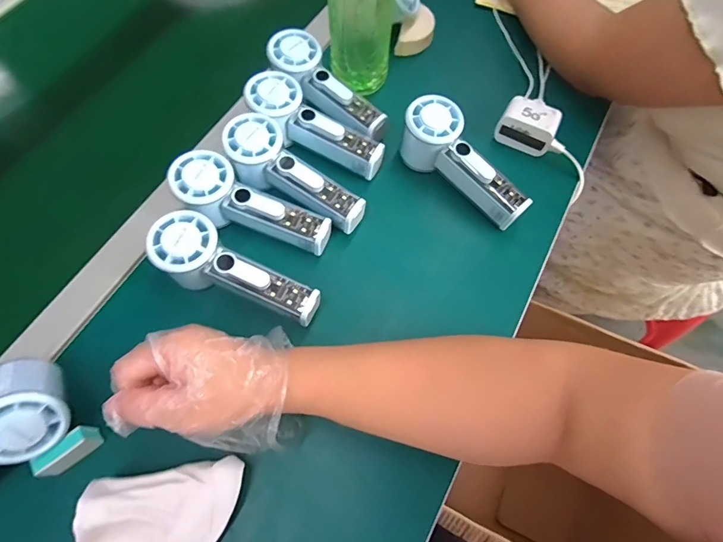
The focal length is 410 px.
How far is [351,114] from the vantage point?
0.435 m

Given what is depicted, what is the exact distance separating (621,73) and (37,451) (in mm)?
701

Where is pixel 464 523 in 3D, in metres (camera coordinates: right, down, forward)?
(0.146, 0.360, 0.581)

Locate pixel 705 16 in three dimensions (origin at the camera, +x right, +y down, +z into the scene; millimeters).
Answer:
(267, -198, 317)

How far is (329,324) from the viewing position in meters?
0.389

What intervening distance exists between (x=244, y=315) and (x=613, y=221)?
53.3 centimetres

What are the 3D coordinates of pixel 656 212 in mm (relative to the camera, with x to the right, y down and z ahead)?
(389, -77, 540)

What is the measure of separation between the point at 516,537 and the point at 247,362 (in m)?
0.878

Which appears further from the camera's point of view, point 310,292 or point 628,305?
point 628,305

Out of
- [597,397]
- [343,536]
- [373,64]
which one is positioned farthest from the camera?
[373,64]

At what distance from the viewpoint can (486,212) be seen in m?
0.413

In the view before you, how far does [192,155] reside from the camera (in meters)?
0.380

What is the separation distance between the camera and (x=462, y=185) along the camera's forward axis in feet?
1.361

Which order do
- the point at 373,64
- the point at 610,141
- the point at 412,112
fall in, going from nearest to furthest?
1. the point at 412,112
2. the point at 373,64
3. the point at 610,141

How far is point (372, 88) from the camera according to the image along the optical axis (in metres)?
0.494

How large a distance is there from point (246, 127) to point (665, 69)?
0.464 meters

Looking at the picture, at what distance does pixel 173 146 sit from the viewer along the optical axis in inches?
24.33

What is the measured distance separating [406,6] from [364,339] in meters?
0.393

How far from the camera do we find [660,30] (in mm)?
425

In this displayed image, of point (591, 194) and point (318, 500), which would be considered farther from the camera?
point (591, 194)

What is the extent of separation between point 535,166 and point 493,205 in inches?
3.88

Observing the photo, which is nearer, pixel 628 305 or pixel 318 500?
pixel 318 500

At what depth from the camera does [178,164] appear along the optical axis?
1.237ft
